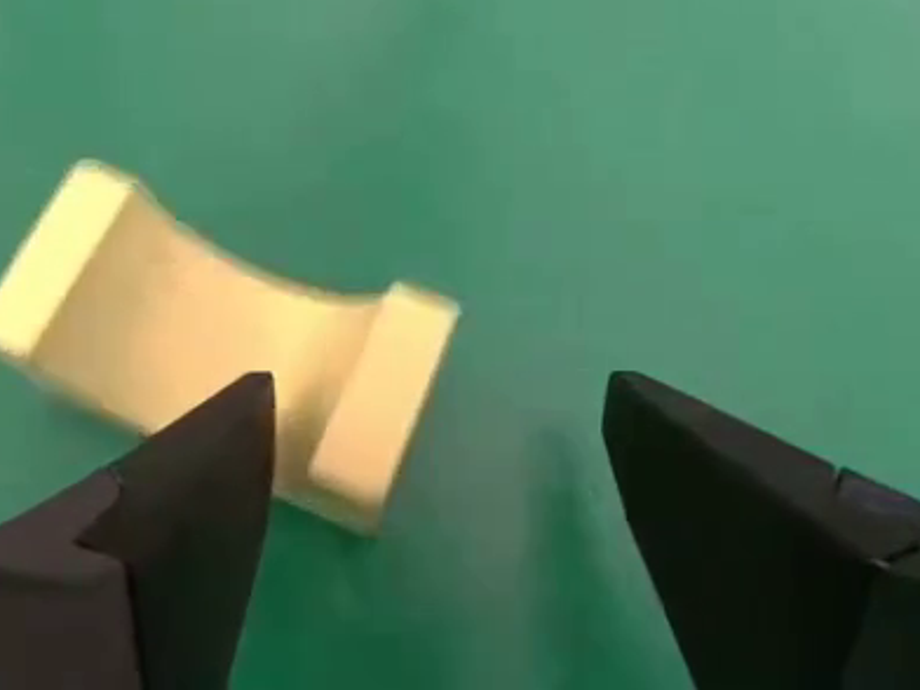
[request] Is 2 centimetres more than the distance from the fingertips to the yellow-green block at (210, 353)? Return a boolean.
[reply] false
